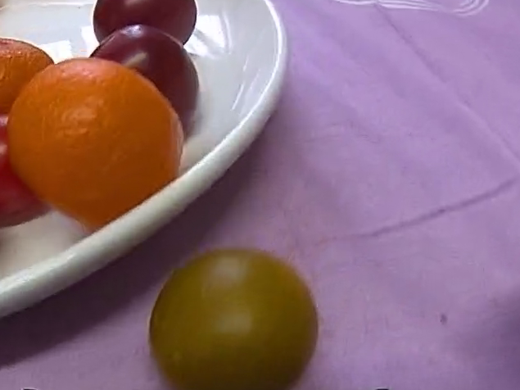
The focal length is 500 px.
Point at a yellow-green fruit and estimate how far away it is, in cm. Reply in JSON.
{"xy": [232, 327], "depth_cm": 10.3}
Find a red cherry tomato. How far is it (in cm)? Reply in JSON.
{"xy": [8, 201], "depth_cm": 13.6}
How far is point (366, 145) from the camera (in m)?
0.18
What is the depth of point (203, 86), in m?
0.18
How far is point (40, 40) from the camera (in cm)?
21.8
